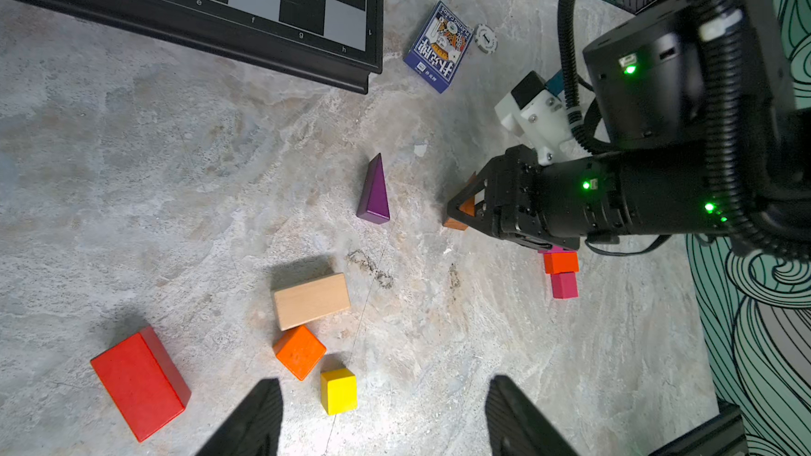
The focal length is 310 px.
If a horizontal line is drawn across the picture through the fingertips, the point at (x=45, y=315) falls above it.
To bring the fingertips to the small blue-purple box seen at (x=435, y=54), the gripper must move 6.2 centimeters to the right, 8.1 centimeters up and 33.4 centimeters forward.
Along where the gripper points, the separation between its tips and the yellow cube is 10.6 centimeters.
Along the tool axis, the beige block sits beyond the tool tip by 13.3 centimeters.
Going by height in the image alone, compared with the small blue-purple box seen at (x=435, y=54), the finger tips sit lower.
